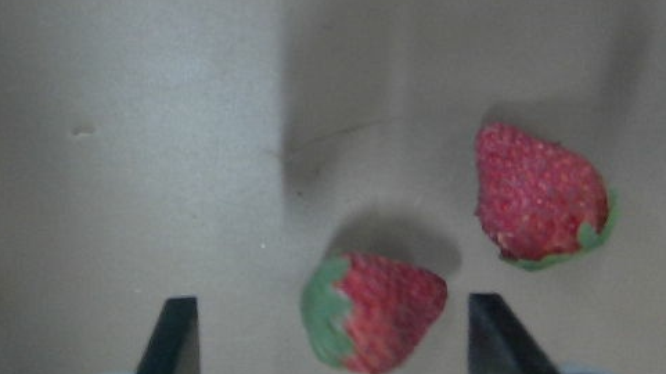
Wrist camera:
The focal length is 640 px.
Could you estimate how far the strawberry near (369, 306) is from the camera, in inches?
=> 6.6
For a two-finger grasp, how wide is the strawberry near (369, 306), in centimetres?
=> 3.5
